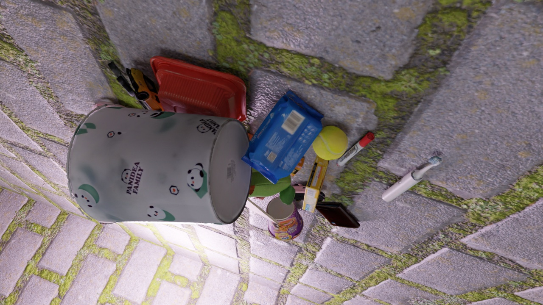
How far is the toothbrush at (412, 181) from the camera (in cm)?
78.9
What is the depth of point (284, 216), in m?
1.091
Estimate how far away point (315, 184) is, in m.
0.871
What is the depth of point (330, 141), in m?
0.702
